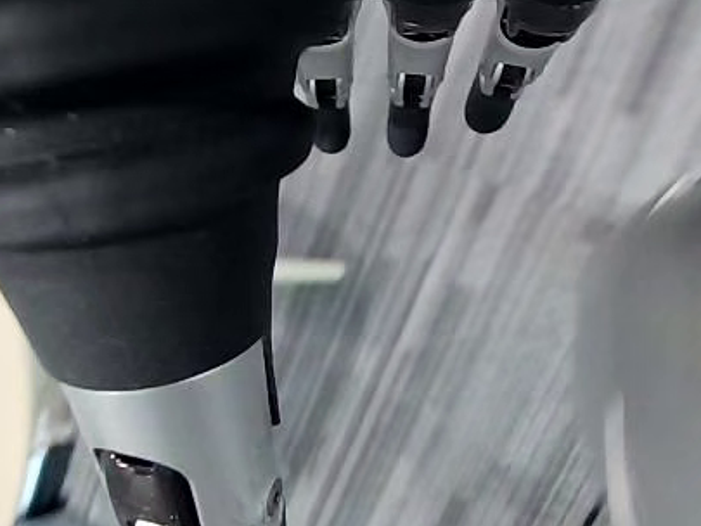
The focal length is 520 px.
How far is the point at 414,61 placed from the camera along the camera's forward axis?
0.488 feet

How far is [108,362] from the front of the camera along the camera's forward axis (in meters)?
0.06

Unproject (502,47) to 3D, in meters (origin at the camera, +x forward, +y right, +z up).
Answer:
(0.143, 0.041, 0.058)

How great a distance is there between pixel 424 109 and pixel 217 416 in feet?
0.46

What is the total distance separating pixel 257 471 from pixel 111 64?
52mm

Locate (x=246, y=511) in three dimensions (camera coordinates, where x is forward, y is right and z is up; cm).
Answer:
(7.0, -1.4, -3.4)

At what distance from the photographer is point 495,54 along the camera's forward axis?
150 mm

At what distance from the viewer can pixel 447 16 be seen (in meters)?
0.12

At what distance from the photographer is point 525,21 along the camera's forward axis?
12.0 centimetres

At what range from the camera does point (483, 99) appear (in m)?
0.17

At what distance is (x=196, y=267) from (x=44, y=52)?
0.077 ft

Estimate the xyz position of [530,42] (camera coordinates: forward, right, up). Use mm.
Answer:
(135, 46, 56)

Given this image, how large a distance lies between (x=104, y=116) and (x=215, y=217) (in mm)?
14

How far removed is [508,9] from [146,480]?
124mm

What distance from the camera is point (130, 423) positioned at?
60 mm

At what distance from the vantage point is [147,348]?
0.06 meters

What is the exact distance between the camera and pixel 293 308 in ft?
2.55
